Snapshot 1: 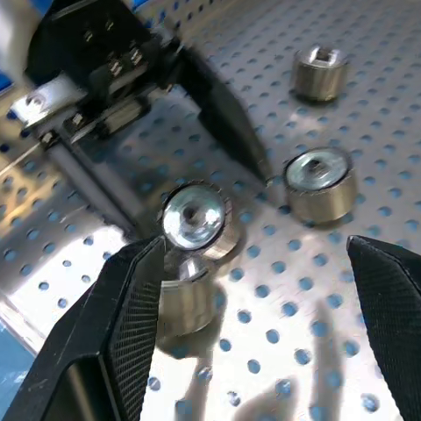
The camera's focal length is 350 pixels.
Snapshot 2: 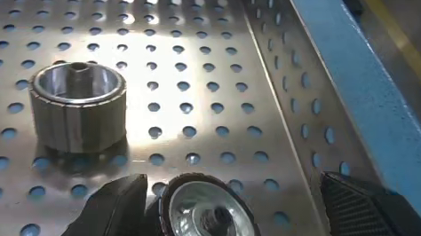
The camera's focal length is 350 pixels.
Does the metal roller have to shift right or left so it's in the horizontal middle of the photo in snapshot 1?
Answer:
left
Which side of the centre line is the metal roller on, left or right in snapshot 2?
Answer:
left
